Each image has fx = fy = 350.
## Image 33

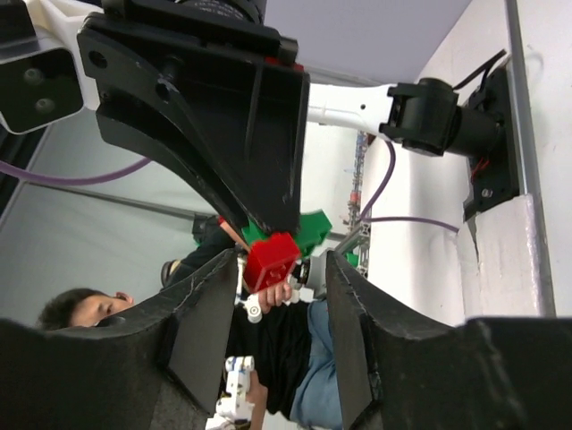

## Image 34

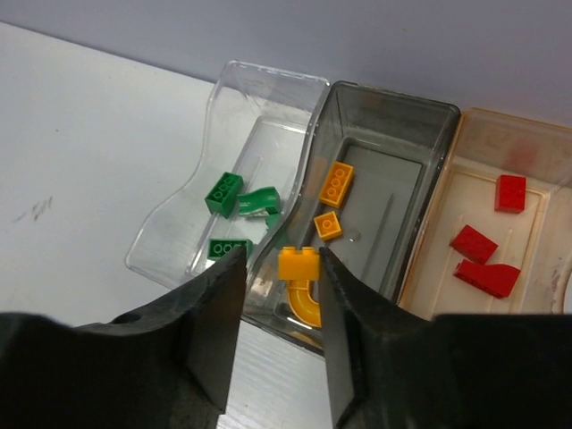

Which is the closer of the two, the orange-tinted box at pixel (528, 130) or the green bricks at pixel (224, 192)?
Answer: orange-tinted box
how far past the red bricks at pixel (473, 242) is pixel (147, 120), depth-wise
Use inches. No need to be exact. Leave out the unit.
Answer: 4
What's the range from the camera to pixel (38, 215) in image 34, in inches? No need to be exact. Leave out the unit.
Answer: 13
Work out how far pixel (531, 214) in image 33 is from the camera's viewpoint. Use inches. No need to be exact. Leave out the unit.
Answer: 15
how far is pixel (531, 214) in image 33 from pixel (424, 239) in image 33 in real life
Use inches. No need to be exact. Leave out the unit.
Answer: 10
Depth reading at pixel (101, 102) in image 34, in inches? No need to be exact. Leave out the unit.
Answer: 14
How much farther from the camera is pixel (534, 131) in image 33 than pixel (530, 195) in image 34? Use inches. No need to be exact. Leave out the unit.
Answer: 7
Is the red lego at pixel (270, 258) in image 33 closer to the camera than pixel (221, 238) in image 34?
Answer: yes
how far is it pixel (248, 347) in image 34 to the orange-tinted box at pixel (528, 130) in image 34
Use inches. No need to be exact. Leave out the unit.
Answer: 9
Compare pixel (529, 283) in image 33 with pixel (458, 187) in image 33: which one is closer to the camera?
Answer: pixel (529, 283) in image 33
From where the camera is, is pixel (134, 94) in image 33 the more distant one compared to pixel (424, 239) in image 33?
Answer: no
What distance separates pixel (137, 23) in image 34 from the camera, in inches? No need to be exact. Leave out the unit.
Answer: 12
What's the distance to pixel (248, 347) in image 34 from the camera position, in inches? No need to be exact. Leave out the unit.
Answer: 10
